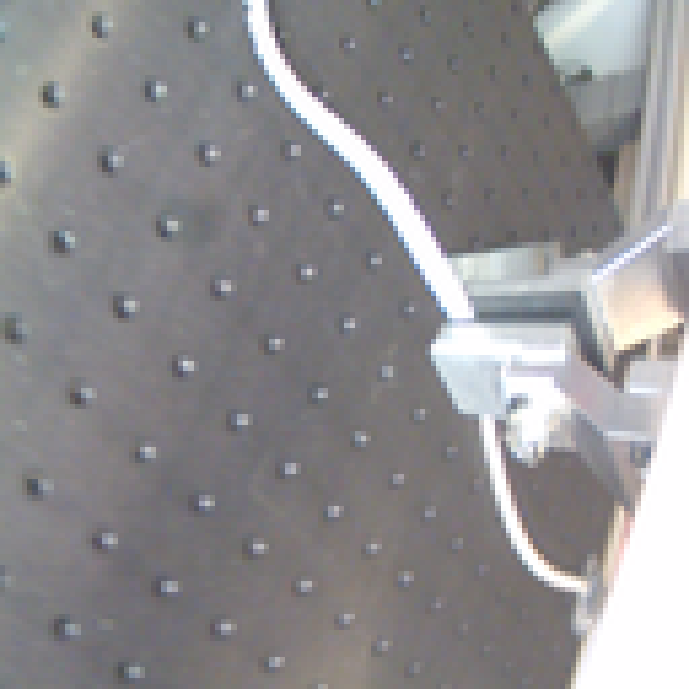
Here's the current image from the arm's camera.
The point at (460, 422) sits 26.5cm from the camera.
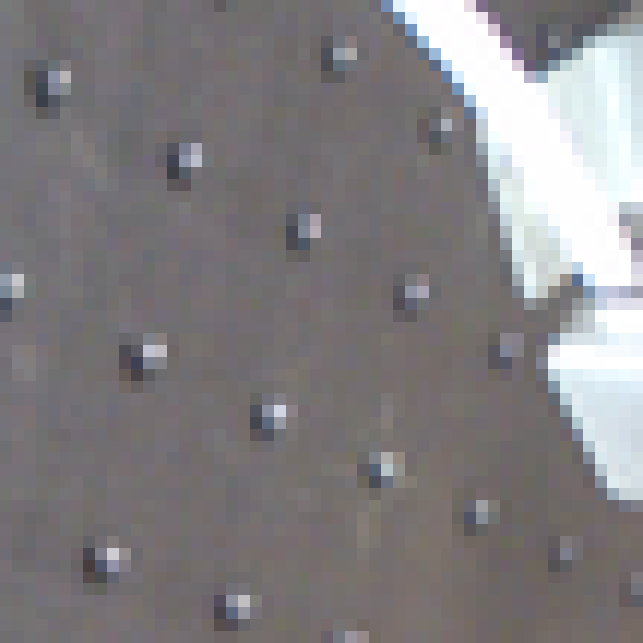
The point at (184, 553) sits 19.8cm from the camera.
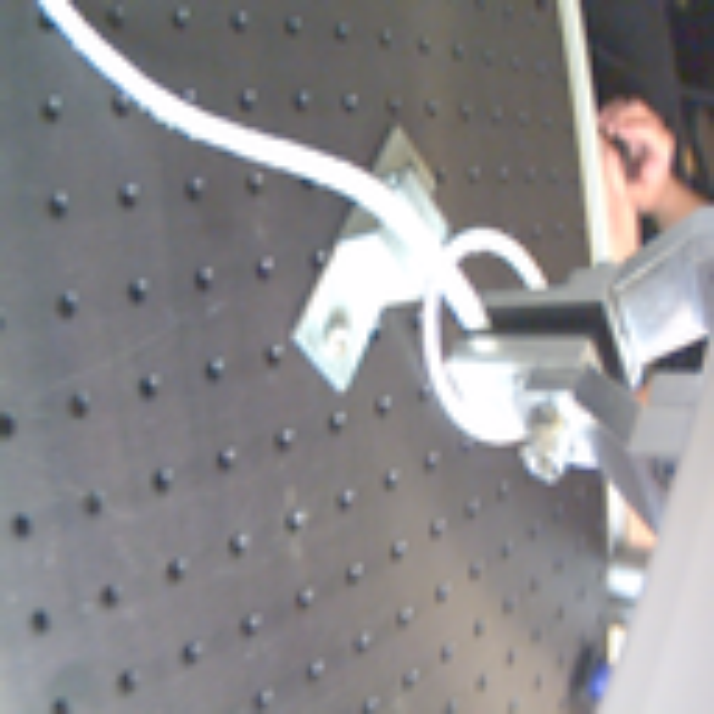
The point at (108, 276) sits 18.3cm from the camera.
